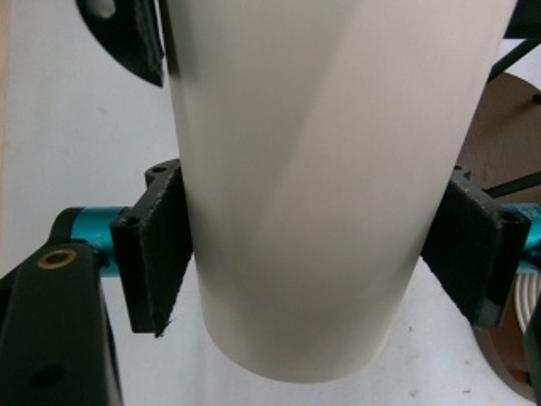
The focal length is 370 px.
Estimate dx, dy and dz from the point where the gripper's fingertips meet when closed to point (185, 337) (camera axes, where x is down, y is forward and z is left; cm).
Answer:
(5.7, 6.1, 5.0)

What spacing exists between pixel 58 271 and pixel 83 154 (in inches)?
5.43

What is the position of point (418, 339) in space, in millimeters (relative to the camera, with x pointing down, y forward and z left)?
(74, 197, -80)

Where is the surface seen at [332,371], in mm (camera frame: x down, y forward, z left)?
(43, 95, -16)

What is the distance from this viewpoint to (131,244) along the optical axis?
0.07m

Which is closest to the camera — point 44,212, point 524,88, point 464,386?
point 44,212

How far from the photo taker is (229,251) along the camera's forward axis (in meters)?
0.08

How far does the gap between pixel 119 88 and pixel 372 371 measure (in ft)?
0.66

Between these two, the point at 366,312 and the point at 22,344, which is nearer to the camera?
the point at 22,344

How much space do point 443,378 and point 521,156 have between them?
0.15 meters

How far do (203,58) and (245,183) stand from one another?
0.073ft

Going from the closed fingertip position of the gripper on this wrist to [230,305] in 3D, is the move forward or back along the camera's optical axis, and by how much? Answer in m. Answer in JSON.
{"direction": "back", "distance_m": 0.025}

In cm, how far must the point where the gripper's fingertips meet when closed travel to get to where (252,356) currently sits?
4.0

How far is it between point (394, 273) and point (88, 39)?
203 mm

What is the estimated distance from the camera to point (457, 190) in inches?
3.31

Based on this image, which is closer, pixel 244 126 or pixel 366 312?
pixel 244 126

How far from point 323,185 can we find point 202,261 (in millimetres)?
41

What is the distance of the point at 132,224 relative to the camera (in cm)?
7.3

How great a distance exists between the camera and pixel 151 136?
0.638 feet

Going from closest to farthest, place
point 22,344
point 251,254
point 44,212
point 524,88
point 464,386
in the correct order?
point 22,344
point 251,254
point 44,212
point 464,386
point 524,88

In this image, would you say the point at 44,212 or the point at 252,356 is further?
the point at 44,212

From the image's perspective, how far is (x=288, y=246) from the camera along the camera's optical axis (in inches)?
2.82

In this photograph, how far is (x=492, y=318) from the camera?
77mm

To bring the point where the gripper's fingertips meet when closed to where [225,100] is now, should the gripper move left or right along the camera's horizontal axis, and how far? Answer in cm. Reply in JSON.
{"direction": "left", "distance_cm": 1.7}

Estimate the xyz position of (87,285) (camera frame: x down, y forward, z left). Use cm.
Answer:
(1.4, 6.1, 3.0)

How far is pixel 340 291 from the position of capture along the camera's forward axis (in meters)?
0.08

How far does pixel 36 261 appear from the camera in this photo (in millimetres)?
67
